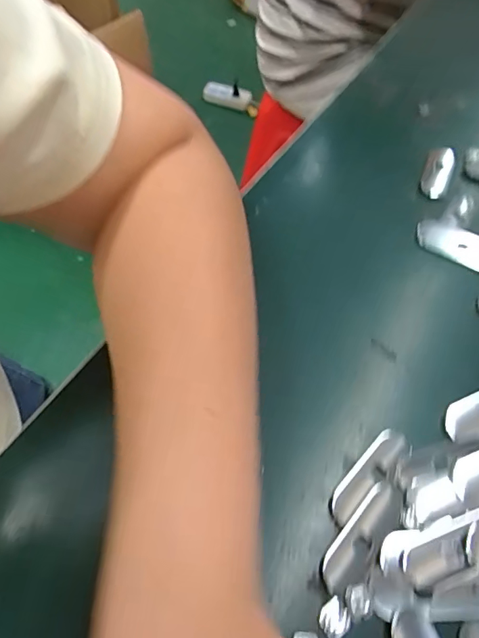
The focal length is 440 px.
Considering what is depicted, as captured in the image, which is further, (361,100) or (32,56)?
(361,100)

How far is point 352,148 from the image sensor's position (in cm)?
34.1

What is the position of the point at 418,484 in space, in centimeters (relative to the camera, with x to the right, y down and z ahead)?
(8.7, 8.1, 21.7)

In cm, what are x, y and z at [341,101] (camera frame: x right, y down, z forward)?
(8.8, -18.8, 38.2)

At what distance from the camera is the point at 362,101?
0.374 m

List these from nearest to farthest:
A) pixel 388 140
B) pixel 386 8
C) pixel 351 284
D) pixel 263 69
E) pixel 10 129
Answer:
pixel 10 129, pixel 351 284, pixel 388 140, pixel 386 8, pixel 263 69

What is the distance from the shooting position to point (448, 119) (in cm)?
37.3

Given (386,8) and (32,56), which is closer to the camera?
(32,56)

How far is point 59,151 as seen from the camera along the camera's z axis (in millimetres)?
169

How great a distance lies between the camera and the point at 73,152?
0.570 ft

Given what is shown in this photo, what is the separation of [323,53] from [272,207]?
1.733 feet

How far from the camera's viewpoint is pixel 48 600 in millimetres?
203

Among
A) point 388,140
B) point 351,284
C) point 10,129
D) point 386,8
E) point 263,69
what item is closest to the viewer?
point 10,129

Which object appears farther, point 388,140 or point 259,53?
point 259,53

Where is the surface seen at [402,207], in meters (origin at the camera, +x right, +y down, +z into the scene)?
(0.113, -0.077, 0.309)

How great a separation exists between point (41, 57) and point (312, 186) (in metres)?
0.208

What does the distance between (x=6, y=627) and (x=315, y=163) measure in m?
0.329

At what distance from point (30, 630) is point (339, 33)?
779mm

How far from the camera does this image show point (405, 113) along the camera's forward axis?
0.360 meters

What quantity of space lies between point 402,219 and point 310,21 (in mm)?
545

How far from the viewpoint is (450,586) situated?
0.187 meters

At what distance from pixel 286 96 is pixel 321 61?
10.3cm

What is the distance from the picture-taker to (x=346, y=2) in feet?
2.110
